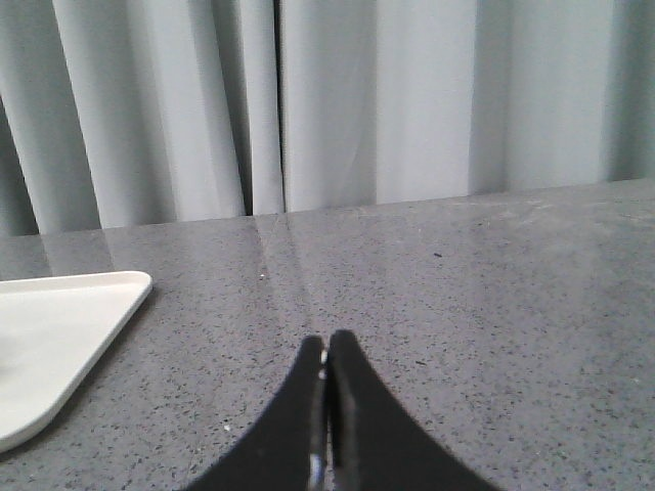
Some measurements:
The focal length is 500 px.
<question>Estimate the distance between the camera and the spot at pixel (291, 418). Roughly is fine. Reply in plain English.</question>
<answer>Seen from the camera, the spot at pixel (291, 418) lies at a depth of 8 cm.</answer>
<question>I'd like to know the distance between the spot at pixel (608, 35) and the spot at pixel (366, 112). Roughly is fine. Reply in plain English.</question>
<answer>Straight-line distance, the spot at pixel (608, 35) to the spot at pixel (366, 112): 29 cm.</answer>
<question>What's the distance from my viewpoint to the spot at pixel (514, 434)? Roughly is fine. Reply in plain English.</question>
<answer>The depth at the spot at pixel (514, 434) is 24 cm.</answer>
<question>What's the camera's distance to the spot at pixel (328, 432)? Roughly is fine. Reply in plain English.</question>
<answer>The camera sees the spot at pixel (328, 432) at a depth of 9 cm.</answer>
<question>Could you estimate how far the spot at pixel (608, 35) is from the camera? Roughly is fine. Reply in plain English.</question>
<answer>The spot at pixel (608, 35) lies at roughly 59 cm from the camera.</answer>
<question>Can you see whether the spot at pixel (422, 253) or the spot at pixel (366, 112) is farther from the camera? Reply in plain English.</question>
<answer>As for the spot at pixel (422, 253) and the spot at pixel (366, 112), the farther away is the spot at pixel (366, 112).</answer>
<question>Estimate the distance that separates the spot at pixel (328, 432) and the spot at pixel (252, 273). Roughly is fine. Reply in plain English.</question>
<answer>The real-world distance between the spot at pixel (328, 432) and the spot at pixel (252, 273) is approximately 38 cm.</answer>
